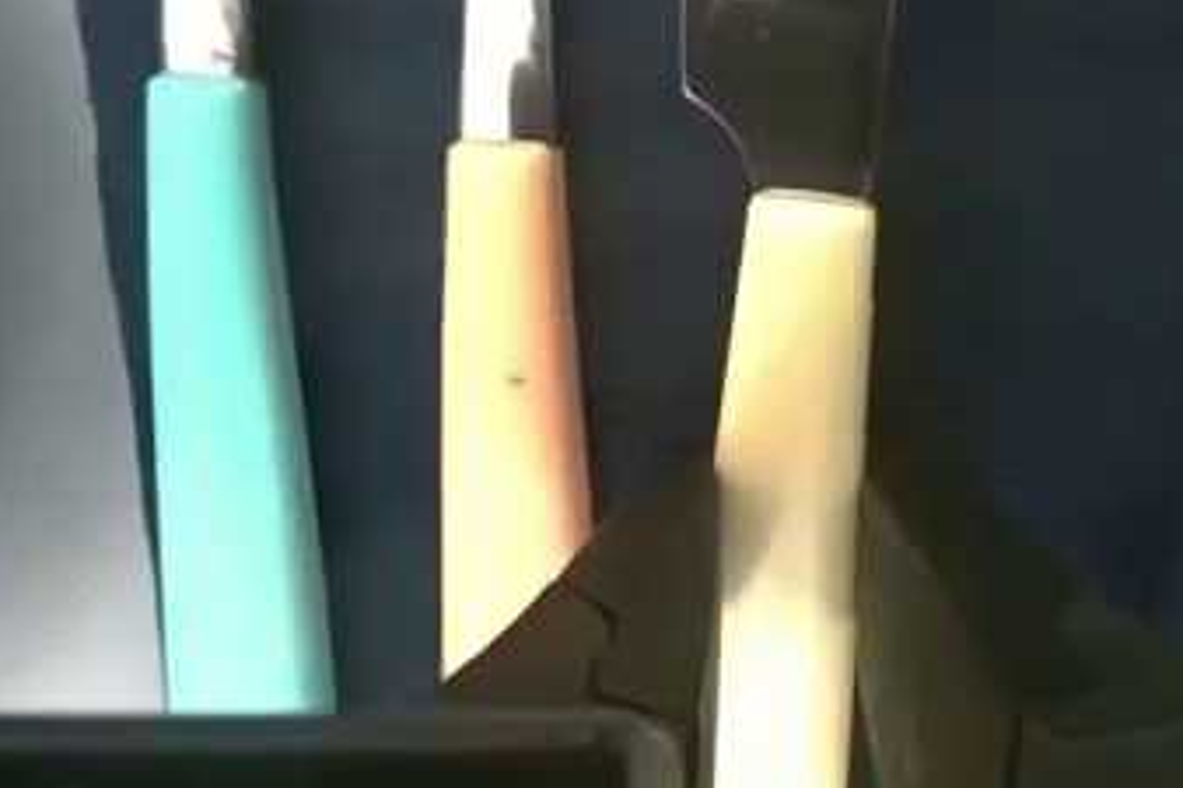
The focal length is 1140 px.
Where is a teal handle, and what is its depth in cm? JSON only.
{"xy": [243, 555], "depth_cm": 11.8}
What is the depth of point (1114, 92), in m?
0.092
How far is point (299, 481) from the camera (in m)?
0.118
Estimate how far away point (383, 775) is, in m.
0.035
